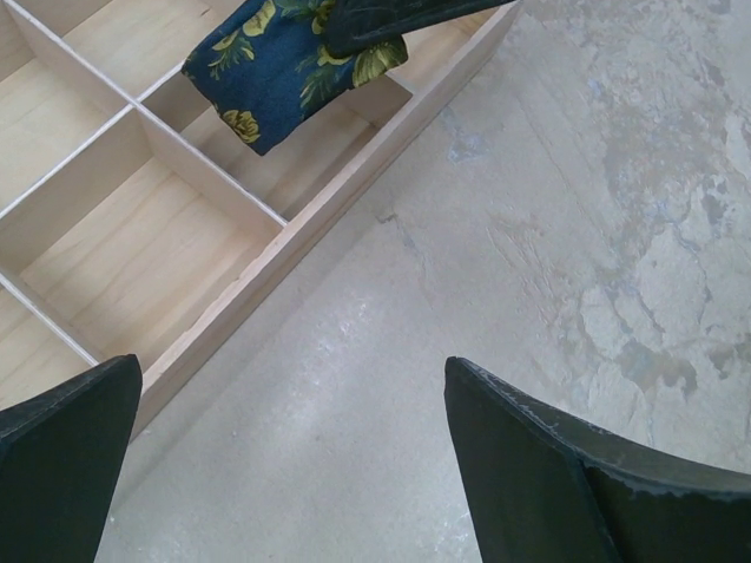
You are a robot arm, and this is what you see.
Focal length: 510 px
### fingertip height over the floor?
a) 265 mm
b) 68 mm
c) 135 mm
c)

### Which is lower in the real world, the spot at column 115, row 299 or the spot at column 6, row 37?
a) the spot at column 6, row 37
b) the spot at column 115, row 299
b)

